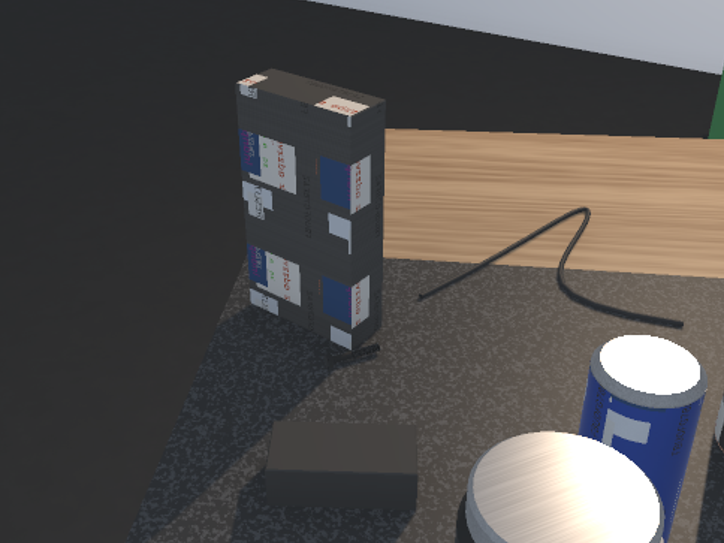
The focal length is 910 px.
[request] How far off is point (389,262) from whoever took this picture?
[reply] 76.6 cm
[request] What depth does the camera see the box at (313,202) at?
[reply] 62.0 cm
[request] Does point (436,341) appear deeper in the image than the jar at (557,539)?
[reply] Yep
